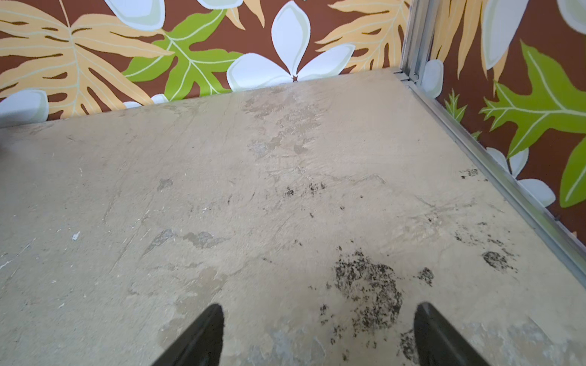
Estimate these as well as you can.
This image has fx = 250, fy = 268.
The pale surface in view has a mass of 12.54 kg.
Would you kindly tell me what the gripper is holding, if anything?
Nothing, it appears empty.
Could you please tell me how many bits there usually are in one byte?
There are usually eight bits in one byte.
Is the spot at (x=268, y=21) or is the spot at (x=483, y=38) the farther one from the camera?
the spot at (x=268, y=21)
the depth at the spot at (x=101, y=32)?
391 millimeters
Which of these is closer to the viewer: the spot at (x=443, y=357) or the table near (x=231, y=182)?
the spot at (x=443, y=357)
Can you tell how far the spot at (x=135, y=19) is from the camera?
384 millimeters
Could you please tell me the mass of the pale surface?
The pale surface has a mass of 12.54 kg.
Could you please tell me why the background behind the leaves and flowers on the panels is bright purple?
The background behind the leaves and flowers is actually reddish-brown, not bright purple.
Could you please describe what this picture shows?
A worn, pale flat surface with dark speckled marks and scuffs is bordered by panels with a colorful leaf and flower pattern, and two dark, blurry gripper tips show at the bottom edge.
